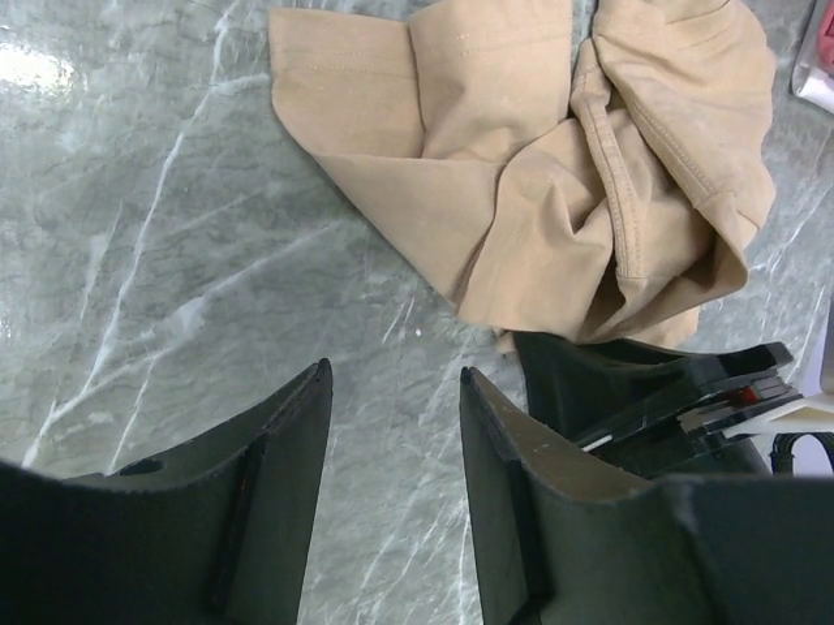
Operator: Relative to the hand, does the tan cloth at (589, 207) fall on the left or right?
Robot: right
Operator: If we only count the gripper's forward direction, how far is the tan cloth at (589, 207) from the fingertips? [millimetres] Leave out the unit.
Robot: 124
